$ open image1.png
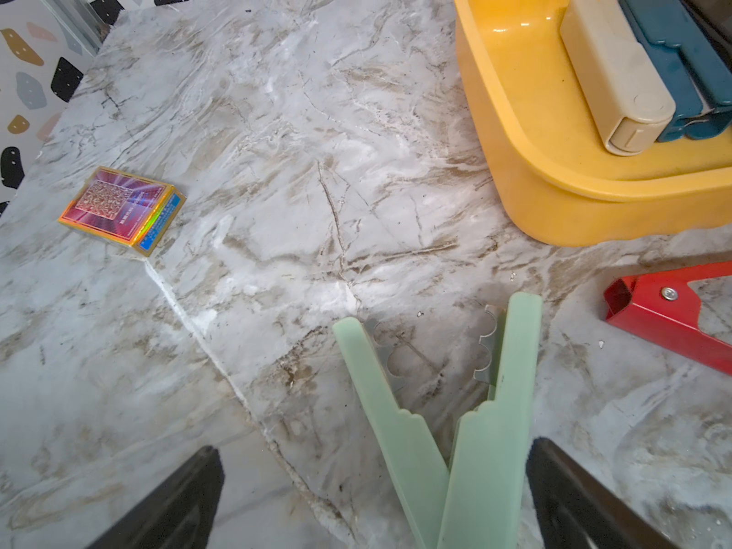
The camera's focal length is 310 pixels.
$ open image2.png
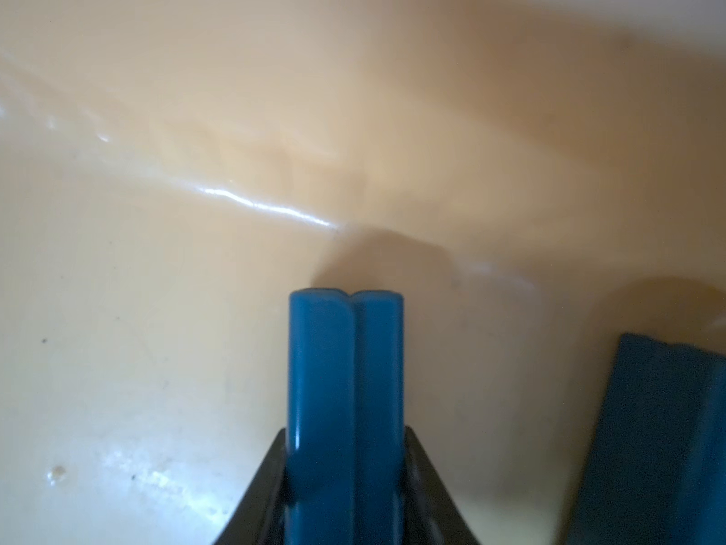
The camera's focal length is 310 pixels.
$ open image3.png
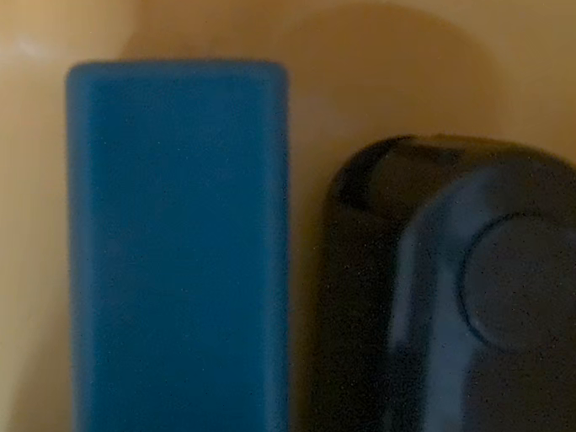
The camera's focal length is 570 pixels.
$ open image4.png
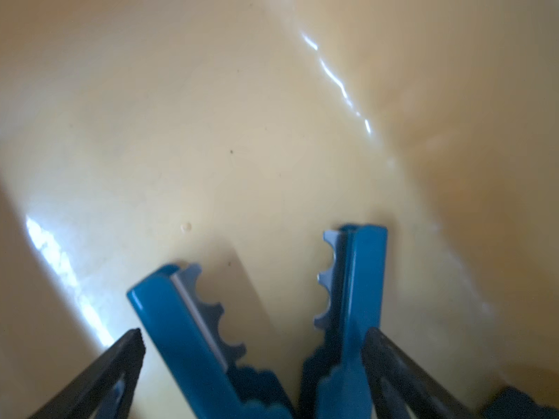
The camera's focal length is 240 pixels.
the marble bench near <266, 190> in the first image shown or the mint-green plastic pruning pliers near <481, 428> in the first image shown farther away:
the marble bench
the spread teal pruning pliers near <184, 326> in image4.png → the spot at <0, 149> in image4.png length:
0.13 m
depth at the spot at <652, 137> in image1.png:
0.20 m
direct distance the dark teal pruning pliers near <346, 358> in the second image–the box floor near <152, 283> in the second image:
0.07 m
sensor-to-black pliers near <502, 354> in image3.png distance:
0.08 m
